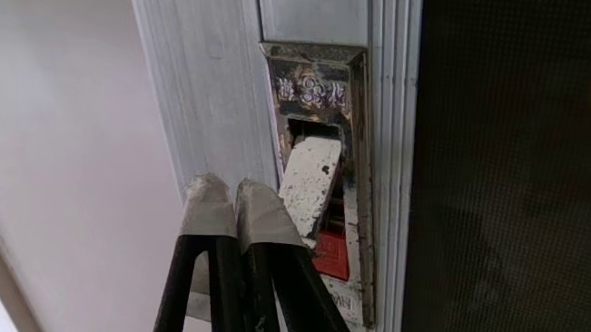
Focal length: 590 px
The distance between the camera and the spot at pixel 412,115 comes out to 0.146 m.
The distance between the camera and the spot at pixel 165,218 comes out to 0.610 m.
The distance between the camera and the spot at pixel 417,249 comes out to 0.175 m.
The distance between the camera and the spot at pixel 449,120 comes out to 0.151 m.
